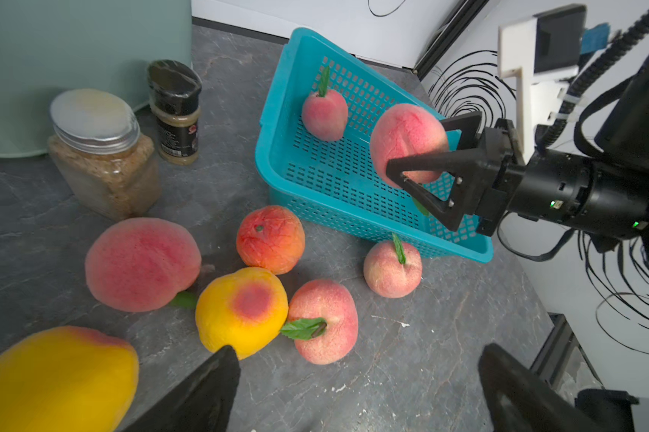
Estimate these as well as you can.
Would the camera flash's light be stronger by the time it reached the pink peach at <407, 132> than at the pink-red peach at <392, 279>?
yes
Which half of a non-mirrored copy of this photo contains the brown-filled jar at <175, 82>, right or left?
left
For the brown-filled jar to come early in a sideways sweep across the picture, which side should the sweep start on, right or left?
left
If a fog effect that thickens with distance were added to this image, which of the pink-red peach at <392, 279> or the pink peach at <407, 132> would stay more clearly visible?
the pink peach
